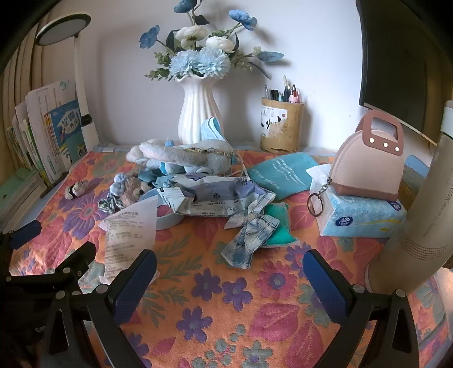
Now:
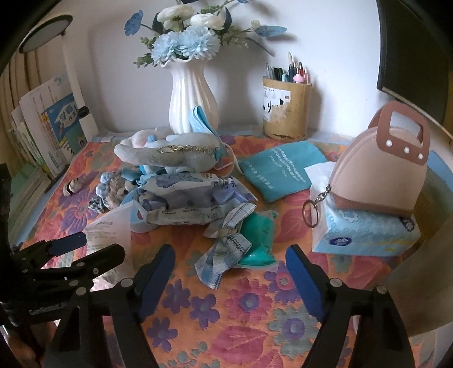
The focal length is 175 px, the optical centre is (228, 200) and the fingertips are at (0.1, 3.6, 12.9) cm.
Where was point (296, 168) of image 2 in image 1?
[295, 174]
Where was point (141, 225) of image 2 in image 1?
[167, 218]
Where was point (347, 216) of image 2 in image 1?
[347, 199]
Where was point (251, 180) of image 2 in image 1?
[260, 183]
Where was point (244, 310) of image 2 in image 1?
[274, 288]
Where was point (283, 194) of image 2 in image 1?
[288, 193]
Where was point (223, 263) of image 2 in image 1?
[257, 239]
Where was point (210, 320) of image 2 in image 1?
[244, 302]
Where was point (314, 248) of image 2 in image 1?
[322, 232]
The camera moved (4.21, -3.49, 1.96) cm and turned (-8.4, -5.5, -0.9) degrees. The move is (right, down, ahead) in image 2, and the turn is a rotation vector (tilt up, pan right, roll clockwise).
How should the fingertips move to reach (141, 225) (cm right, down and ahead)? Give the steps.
Match in image 1: (167, 218)
Lens distortion: too large to triangulate
Depth by eye ≈ 18.6 cm
Right of the camera ≈ -10.2 cm
Down from the camera ≈ 2.9 cm
Offset = (right, down, depth) − fingertips = (-10.2, 2.9, 18.6) − (0.1, 3.6, 12.9) = (-10.3, -0.7, 5.7) cm
Between the fingers? no
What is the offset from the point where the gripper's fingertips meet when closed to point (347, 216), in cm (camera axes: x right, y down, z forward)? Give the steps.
Match in image 1: (347, 199)
Lens distortion: large, but it mostly cancels out here
Corrected for the turn = (347, 199) rotated by (8.4, 5.5, 0.9) degrees = (375, 174)
Shift in y = 174 − 216 = -42 px
Pixels from centre = 174 − 200 = -26 px
Depth = (focal length × move down − pixels from centre × move ahead) / shift = (175 × (-3.49) − (-26) × 1.96) / (-42) = (-610.75 − (-50.96)) / (-42) = -559.79 / (-42) = 13.3 cm
Right of the camera ≈ 10.9 cm
Down from the camera ≈ 1.4 cm
Offset = (right, down, depth) − fingertips = (10.9, 1.4, 13.3) − (0.1, 3.6, 12.9) = (10.8, -2.2, 0.4) cm
Between the fingers? no
